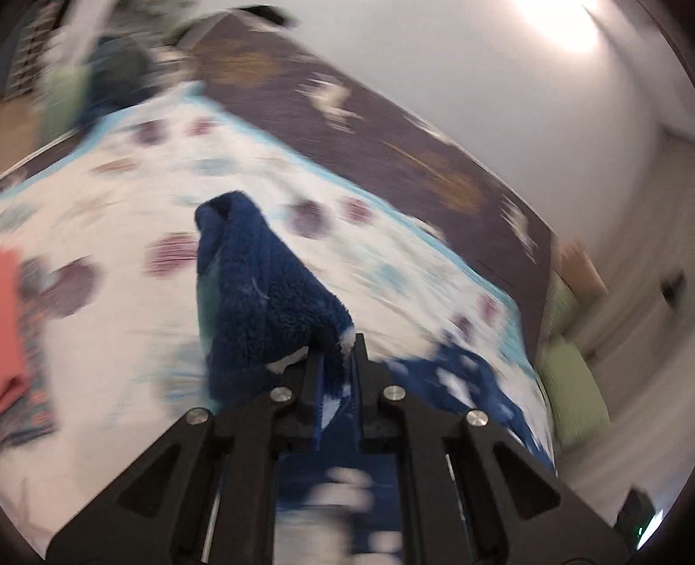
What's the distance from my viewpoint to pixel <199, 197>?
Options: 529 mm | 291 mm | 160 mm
529 mm
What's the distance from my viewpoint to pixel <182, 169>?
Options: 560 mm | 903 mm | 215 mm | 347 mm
560 mm
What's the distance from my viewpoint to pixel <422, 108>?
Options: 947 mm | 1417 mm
947 mm
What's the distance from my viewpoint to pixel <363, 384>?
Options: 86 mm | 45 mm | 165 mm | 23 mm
86 mm
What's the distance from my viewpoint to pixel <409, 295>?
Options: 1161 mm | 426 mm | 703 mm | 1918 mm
703 mm
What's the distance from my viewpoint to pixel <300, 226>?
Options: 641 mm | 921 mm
641 mm
